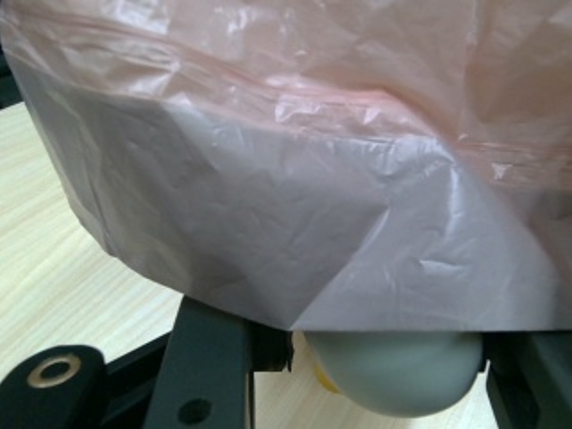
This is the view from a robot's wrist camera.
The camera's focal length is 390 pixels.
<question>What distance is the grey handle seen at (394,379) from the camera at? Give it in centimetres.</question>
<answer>In this image, the depth of the grey handle seen at (394,379) is roughly 7.0 cm.</answer>
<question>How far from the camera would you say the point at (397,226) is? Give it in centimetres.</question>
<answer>In camera coordinates, the point at (397,226) has a depth of 6.0 cm.</answer>
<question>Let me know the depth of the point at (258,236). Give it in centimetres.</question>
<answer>From where the picture was taken, the point at (258,236) is about 6.3 cm away.</answer>
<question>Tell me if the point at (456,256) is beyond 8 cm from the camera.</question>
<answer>no</answer>
